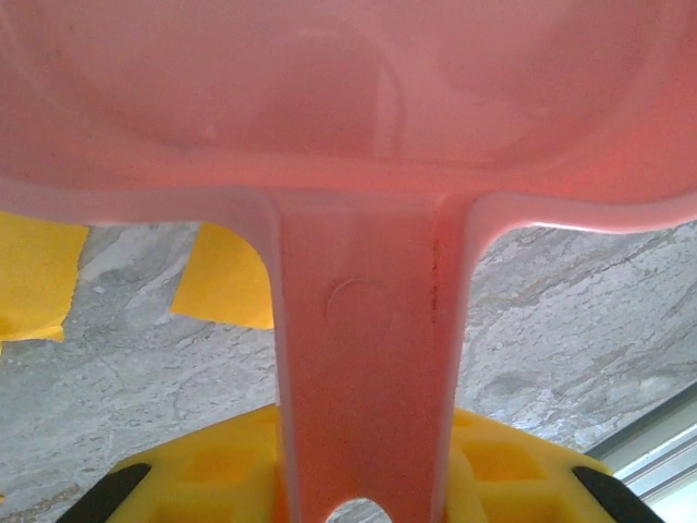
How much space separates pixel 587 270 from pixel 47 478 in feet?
0.71

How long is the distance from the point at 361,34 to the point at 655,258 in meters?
0.13

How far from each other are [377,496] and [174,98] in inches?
3.24

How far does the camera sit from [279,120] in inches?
3.53

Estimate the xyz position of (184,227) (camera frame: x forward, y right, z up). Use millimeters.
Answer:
(117, -46, 10)

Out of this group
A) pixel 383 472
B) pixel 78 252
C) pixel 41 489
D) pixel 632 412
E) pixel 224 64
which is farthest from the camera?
pixel 632 412

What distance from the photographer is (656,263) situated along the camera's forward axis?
0.496 ft

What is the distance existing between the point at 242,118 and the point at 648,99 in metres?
0.08

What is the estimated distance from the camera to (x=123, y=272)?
12.1 cm

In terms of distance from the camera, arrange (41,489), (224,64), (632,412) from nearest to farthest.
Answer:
(224,64) < (41,489) < (632,412)

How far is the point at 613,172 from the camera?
0.07 m

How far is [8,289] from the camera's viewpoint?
0.12 m

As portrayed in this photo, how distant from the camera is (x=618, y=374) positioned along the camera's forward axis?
7.22 inches

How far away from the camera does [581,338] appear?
167mm

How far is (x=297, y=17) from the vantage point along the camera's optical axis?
85mm

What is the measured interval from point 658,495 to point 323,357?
306mm

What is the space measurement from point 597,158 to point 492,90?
0.03m

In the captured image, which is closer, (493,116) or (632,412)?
(493,116)

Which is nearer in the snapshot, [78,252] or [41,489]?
[78,252]

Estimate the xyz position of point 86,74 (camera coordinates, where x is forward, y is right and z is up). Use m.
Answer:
(0.083, -0.052, 0.037)

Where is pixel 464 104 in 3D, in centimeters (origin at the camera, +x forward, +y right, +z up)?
(9.2, 2.4, 3.4)

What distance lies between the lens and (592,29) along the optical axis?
0.289 ft

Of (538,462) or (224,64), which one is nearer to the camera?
(538,462)
